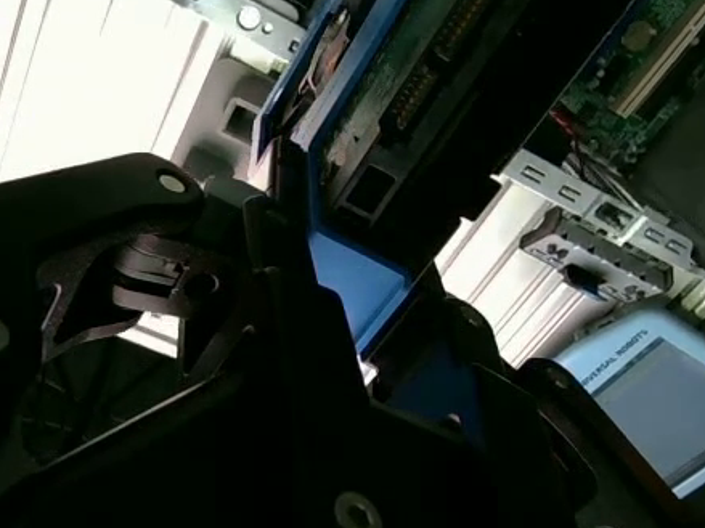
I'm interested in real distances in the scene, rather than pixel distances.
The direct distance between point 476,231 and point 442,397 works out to 44 cm.
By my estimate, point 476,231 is 54 cm from the camera.
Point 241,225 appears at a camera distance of 12 cm.
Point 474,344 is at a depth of 12 cm.
